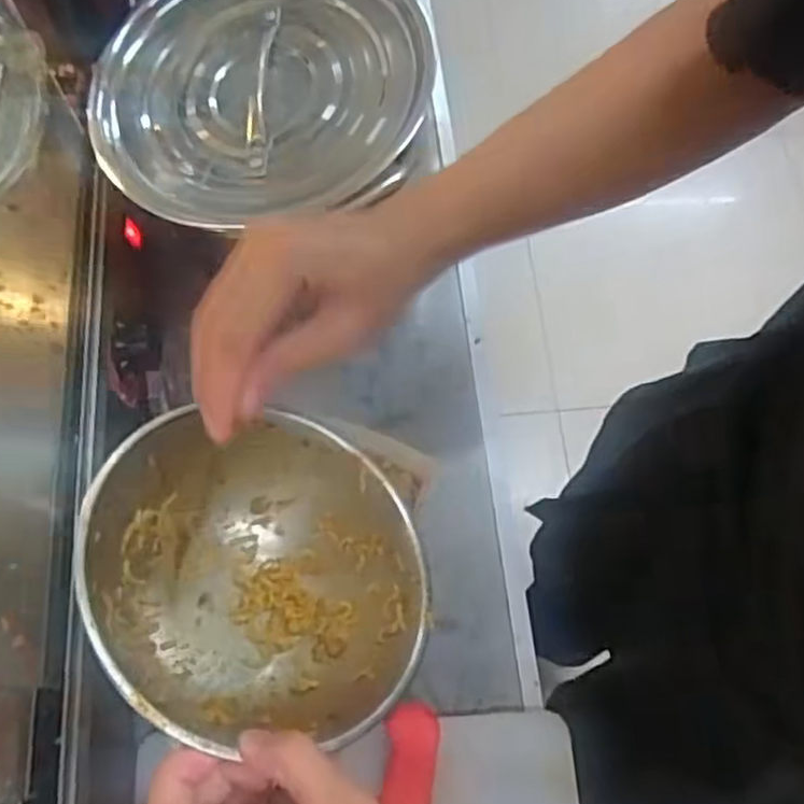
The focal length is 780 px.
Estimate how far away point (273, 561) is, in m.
0.417
